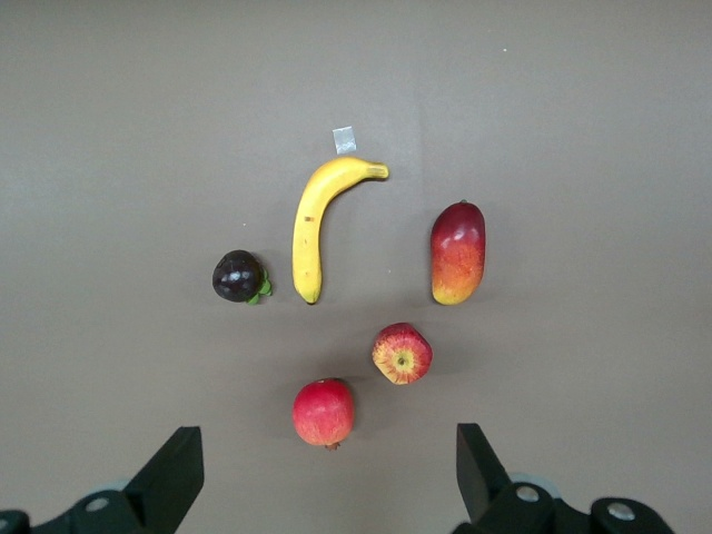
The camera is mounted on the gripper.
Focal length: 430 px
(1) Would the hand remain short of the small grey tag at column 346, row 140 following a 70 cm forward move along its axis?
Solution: no
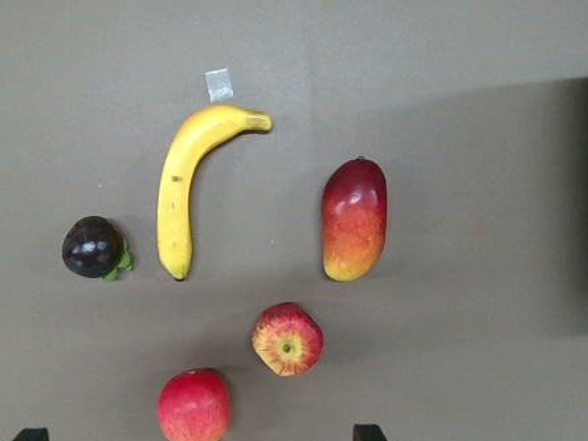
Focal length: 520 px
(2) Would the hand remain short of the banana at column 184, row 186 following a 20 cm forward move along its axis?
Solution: yes
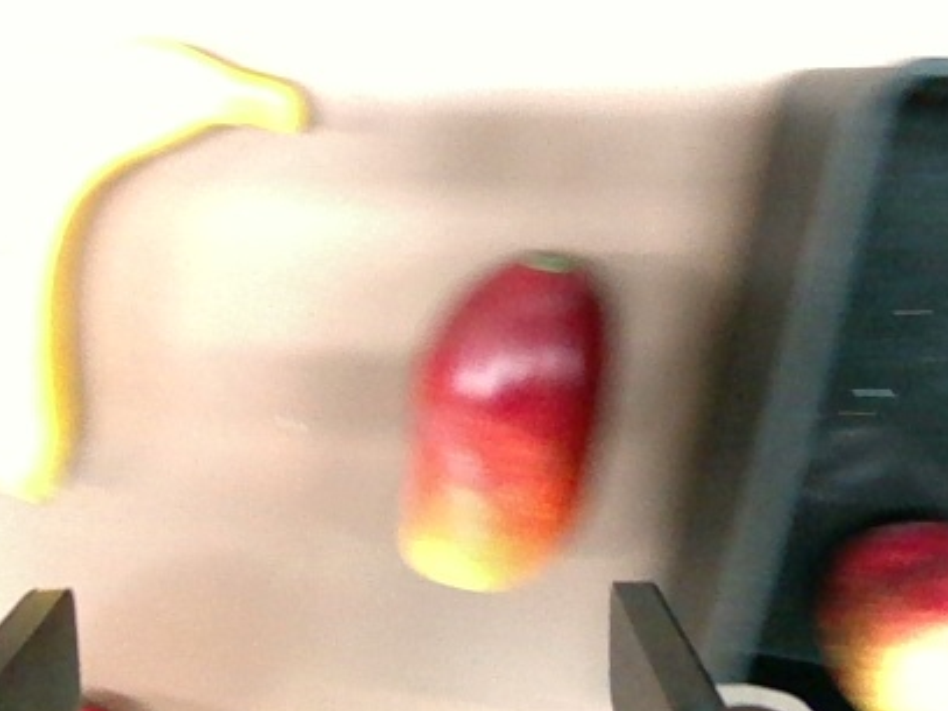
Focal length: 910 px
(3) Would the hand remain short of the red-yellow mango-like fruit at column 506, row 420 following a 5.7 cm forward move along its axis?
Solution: yes
